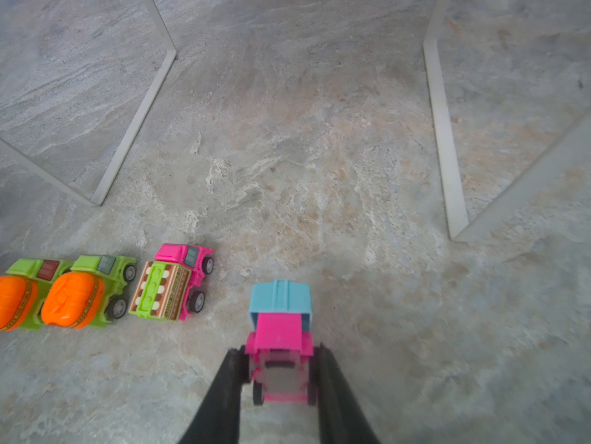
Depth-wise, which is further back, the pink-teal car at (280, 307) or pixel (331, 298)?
Pixel (331, 298)

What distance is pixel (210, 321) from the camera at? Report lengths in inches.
6.2 in

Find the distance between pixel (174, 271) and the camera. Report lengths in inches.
5.4 in

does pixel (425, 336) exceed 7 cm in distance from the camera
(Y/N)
Y

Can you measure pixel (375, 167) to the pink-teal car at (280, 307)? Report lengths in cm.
14.4 cm

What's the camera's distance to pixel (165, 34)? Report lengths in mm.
273 mm

